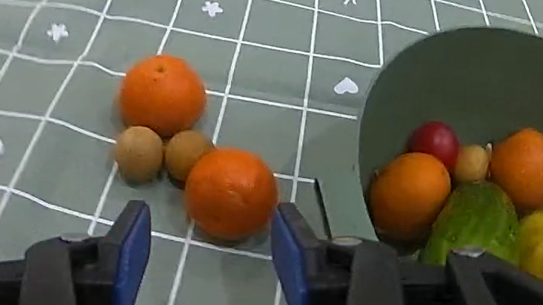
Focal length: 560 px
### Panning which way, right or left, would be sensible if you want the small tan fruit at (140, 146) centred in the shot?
left

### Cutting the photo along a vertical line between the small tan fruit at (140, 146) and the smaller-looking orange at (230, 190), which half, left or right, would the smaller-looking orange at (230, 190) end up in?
right

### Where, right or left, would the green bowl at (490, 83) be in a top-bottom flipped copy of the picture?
right

